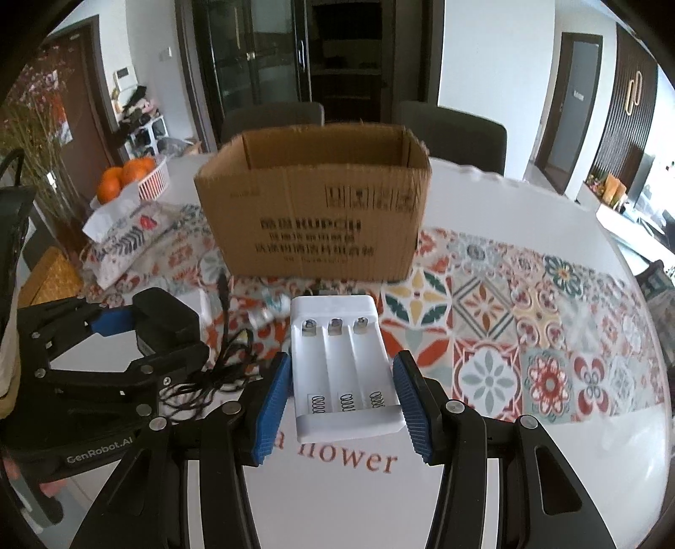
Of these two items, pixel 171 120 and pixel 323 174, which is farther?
pixel 171 120

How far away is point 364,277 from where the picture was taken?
0.317 m

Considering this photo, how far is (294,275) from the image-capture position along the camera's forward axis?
1.047ft

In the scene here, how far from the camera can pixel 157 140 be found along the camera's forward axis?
4.340 feet

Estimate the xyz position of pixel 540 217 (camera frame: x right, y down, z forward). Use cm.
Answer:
(43.2, -15.9, 42.8)

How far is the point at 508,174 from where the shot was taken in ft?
4.004

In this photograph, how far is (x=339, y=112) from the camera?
9.148ft

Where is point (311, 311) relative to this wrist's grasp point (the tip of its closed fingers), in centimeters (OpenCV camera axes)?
(-1.6, -2.6, 0.3)

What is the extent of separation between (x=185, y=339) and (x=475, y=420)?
5.57 inches

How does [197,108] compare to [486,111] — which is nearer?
[486,111]

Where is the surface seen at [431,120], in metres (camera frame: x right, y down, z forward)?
(0.275, -0.519, 0.638)

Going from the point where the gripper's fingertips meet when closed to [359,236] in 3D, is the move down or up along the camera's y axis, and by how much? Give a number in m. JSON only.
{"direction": "up", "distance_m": 0.092}

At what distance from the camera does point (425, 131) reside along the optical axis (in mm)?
660

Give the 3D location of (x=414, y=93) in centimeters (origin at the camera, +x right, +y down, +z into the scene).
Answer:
(43.6, -117.7, 117.9)

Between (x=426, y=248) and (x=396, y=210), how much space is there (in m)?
0.144

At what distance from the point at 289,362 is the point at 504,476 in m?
0.102

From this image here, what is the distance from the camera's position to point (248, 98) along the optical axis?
1.297m

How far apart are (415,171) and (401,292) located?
152 millimetres

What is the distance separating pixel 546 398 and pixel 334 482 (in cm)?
24.9

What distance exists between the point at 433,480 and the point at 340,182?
0.284m

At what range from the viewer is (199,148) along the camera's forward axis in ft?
4.915

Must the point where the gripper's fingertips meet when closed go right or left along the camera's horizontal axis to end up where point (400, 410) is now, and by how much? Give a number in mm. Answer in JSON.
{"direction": "right", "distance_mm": 25}

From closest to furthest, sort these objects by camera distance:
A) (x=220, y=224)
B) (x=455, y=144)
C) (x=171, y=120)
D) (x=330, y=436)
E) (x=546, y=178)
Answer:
(x=330, y=436) → (x=220, y=224) → (x=455, y=144) → (x=171, y=120) → (x=546, y=178)

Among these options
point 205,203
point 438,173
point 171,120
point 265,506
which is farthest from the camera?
point 171,120

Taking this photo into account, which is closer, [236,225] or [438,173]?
[236,225]

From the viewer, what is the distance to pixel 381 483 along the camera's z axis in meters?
0.184

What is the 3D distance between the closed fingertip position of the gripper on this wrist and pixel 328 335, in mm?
16
